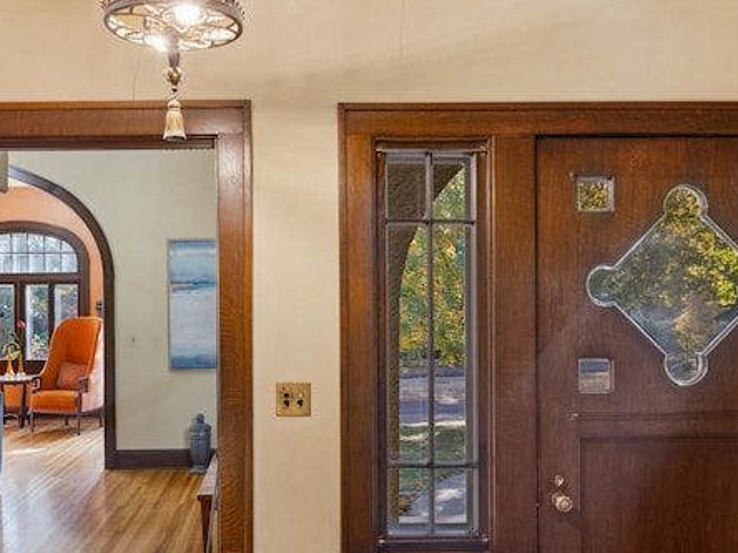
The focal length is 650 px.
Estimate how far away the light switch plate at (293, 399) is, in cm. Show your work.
Edge pixels: (275, 399), (311, 399)
Physical size ≈ 11.9 cm
Apparent size = 311 − 275 = 36 px
Depth = focal length × physical size / apparent size = 650 × 11.9 / 36 = 214.9 cm
